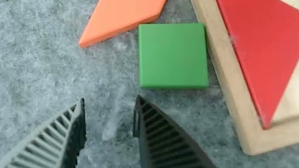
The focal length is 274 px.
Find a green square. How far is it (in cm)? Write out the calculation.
Position in the image: (174, 55)
Edge pixels: (138, 56), (207, 55)
Span in pixels = √((207 − 138)² + (56 − 55)²) = 69 px
True span ≈ 3.6 cm
Distance = focal length × true span / span in pixels = 274 × 3.6 / 69 = 14.3 cm
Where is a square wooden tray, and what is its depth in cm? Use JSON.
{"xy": [220, 48], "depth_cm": 14.7}
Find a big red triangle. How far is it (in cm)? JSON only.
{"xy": [262, 36], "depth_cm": 14.8}
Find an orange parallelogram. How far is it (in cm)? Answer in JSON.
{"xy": [131, 5], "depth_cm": 15.6}
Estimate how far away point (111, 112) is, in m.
0.149
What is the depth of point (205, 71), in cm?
14.3
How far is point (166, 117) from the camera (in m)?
0.113
